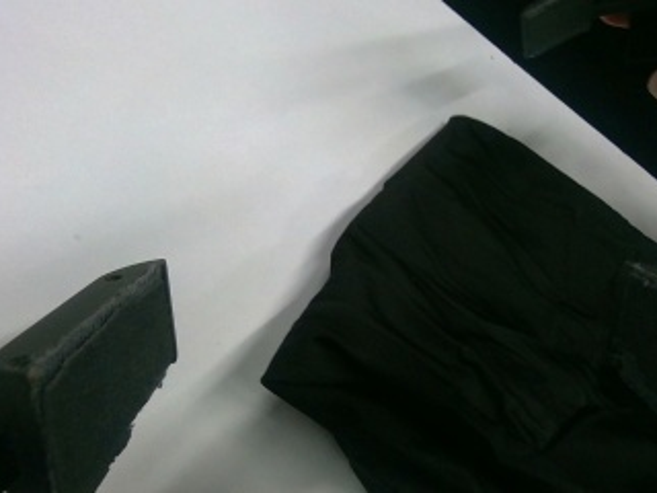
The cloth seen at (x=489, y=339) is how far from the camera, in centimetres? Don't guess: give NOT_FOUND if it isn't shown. Estimated at 16.9 cm.
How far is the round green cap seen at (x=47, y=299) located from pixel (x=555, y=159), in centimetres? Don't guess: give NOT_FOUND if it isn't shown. NOT_FOUND
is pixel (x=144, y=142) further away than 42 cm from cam Nope
